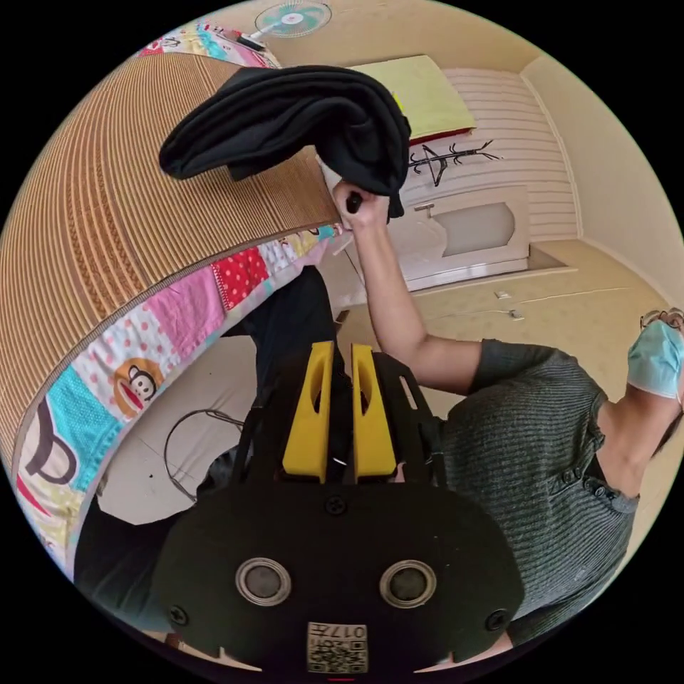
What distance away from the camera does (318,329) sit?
64.2 centimetres

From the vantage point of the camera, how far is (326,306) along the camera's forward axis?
67.7cm

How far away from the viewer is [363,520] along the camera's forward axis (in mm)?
43

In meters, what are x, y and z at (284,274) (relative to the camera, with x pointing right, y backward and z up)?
(-0.178, -0.548, 0.219)

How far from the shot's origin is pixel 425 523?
0.040m

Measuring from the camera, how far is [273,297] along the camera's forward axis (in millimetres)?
584

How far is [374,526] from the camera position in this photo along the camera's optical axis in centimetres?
4.1

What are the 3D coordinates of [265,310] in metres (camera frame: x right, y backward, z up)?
(-0.245, -0.579, 0.120)

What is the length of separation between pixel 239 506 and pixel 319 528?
0.080 ft

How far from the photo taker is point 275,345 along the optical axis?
1.903ft

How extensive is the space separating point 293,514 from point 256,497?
0.040 ft

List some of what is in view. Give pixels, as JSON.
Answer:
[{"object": "striped mat", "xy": [107, 234]}]

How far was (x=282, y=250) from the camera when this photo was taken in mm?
514
